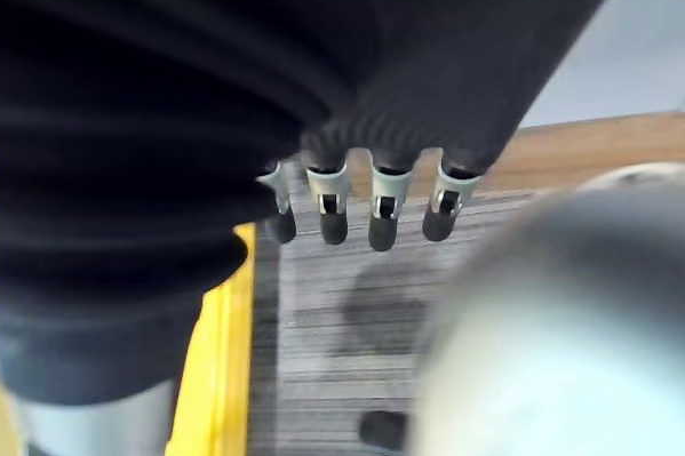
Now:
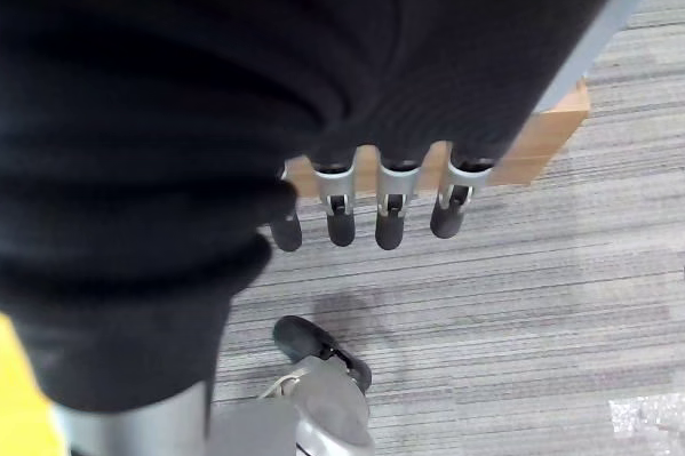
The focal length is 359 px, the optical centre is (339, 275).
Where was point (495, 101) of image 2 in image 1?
on the gripper
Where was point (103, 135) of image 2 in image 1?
on the gripper
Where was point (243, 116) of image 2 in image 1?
on the gripper
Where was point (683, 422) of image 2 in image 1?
out of view
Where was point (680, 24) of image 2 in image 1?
out of view
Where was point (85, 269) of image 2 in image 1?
on the gripper
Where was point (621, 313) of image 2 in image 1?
out of view
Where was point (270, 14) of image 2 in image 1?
on the gripper
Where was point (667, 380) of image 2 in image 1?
out of view
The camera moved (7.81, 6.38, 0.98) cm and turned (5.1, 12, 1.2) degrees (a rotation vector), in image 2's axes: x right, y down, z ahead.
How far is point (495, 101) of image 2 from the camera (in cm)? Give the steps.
Same point in image 1: it moves with the camera, so can't triangulate
Depth ≈ 8.8 cm
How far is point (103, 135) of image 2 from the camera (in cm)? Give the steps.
Same point in image 1: it moves with the camera, so can't triangulate
Depth ≈ 4.7 cm
